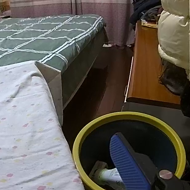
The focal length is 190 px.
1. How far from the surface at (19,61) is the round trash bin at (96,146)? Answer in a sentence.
That's roughly 80.3cm.
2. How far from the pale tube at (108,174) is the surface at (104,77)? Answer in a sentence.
That's roughly 191.8cm.
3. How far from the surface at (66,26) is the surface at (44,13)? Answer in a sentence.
That's roughly 158.1cm.
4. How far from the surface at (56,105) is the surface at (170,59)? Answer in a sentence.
That's roughly 42.6cm.
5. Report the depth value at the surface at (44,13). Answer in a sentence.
I'd estimate 304.2cm.
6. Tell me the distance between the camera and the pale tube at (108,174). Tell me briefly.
Close to 42.0cm.
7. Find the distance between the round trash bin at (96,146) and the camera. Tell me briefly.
Maybe 45.3cm.
